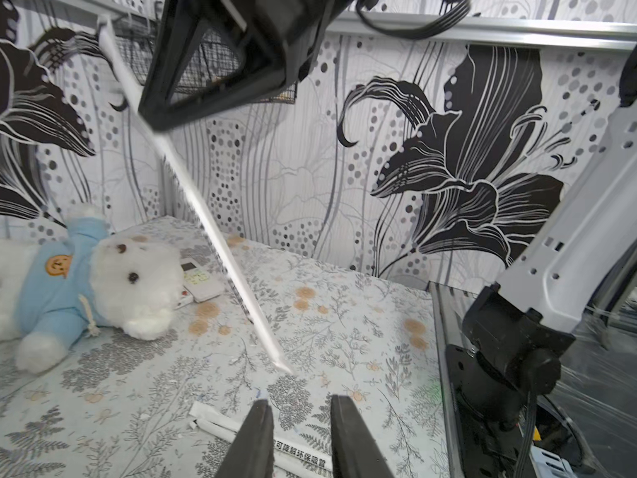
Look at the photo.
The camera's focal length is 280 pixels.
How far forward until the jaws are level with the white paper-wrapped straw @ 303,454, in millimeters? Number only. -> 106
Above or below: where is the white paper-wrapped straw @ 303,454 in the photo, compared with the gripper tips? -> below
